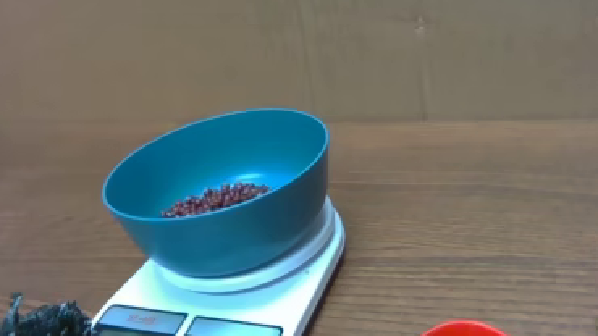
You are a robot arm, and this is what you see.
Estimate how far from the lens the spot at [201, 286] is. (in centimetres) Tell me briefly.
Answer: Roughly 37.1 centimetres.
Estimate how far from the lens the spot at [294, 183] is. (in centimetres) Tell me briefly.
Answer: Roughly 33.9 centimetres.
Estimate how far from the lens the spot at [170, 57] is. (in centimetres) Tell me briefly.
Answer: Roughly 75.1 centimetres.
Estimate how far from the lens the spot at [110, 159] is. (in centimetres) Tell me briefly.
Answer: Roughly 72.1 centimetres.
